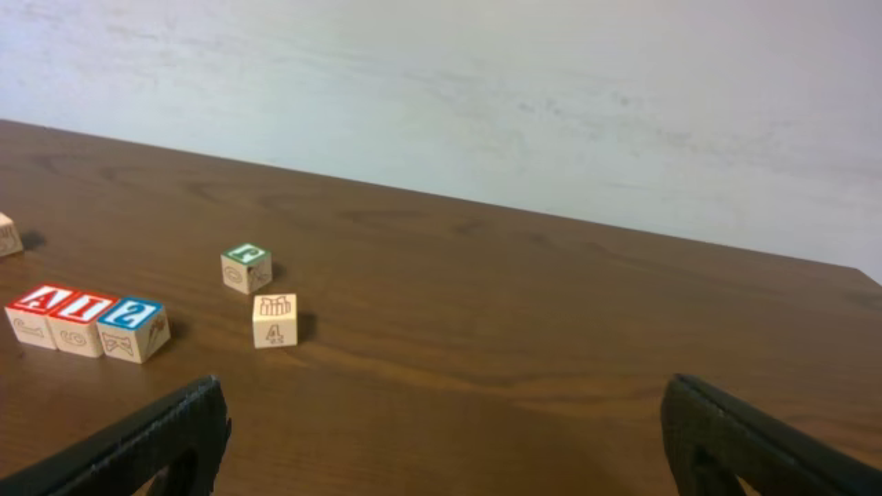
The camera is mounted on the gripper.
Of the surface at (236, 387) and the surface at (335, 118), the surface at (236, 387) is lower.
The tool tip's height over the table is 17.1 cm.
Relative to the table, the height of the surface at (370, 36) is 18.4 cm.
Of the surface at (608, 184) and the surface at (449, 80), the surface at (608, 184) is lower.
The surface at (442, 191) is 0.0 cm above the table.
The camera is 24.8 cm above the table.
